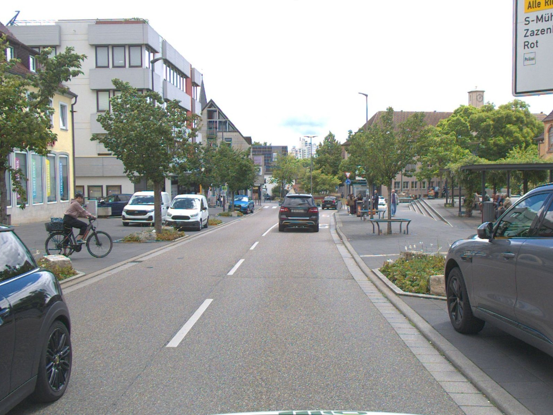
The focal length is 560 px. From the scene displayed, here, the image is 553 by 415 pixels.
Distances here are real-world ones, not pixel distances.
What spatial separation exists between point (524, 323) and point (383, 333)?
200 cm

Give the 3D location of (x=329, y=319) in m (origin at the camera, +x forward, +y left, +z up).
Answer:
(7.43, -0.71, -1.42)

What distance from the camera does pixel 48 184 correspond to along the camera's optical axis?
33.2 m

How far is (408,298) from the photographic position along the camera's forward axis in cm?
869

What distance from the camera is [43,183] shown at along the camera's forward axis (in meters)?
32.6

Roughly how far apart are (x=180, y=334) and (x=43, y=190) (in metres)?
28.9

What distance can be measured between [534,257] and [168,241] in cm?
1756

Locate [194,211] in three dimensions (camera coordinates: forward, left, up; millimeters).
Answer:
(27471, 4037, -178)

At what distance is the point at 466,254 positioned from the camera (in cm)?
641

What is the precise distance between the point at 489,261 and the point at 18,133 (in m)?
8.56

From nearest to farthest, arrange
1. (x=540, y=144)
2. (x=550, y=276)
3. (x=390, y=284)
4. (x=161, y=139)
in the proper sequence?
1. (x=550, y=276)
2. (x=390, y=284)
3. (x=161, y=139)
4. (x=540, y=144)

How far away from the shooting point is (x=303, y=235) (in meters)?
23.6

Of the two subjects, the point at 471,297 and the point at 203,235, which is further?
the point at 203,235

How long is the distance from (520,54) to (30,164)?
2856cm

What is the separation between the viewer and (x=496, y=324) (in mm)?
6010

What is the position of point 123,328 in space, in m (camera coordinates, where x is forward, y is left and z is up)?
(6.95, 1.88, -1.42)

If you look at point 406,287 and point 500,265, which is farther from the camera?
point 406,287

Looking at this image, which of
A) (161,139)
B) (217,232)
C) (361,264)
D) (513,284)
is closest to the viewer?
(513,284)

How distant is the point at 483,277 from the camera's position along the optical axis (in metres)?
5.87

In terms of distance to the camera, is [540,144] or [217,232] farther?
[540,144]

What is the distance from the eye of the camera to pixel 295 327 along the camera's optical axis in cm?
695

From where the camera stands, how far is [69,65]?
10.6 m

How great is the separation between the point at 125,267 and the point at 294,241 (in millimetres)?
8167
